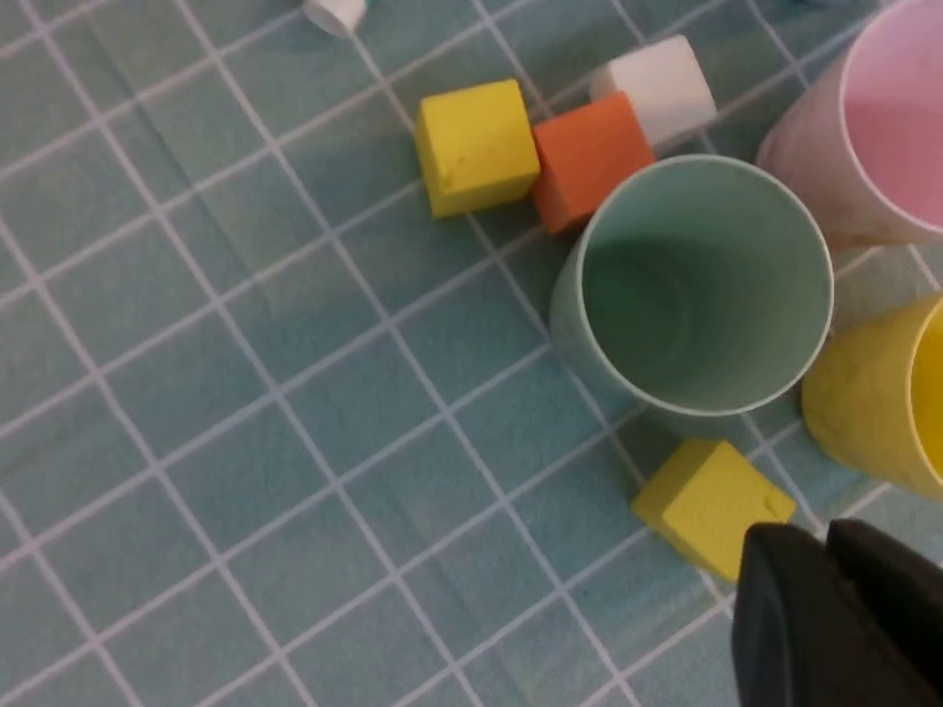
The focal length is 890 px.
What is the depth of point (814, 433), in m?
0.338
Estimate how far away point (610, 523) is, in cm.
33.2
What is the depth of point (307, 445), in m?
0.320
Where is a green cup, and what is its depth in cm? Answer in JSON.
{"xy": [694, 287], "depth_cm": 33.2}
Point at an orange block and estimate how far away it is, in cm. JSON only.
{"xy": [593, 140], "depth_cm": 30.7}
